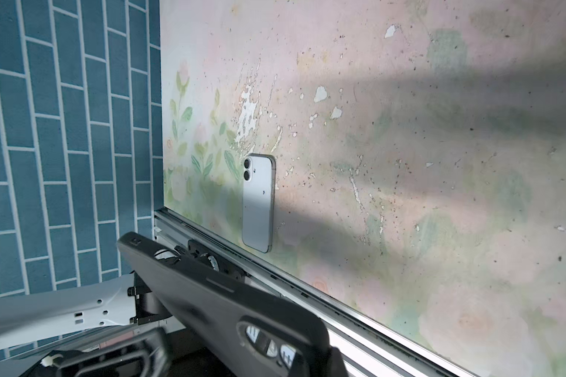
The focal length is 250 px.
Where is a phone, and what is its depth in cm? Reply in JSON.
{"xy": [258, 164], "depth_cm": 40.0}
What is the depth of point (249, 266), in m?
0.454
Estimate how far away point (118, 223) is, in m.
0.629
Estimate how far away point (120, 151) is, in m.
0.598
